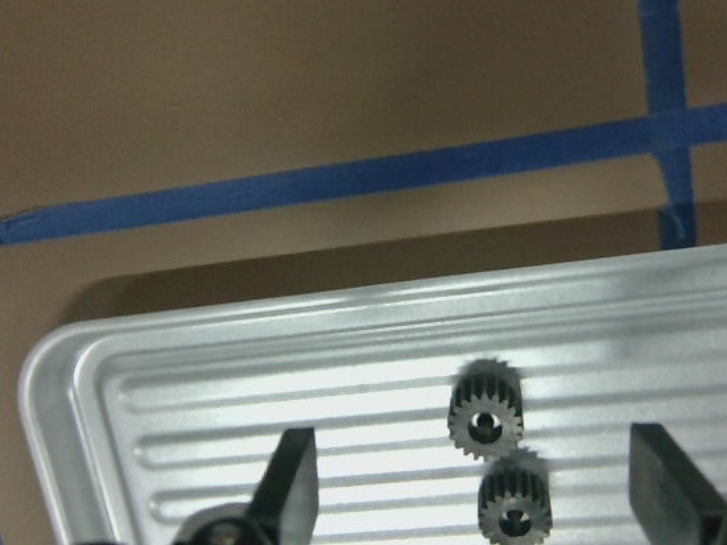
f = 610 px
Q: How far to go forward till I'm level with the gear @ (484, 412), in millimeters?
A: Roughly 13 mm.
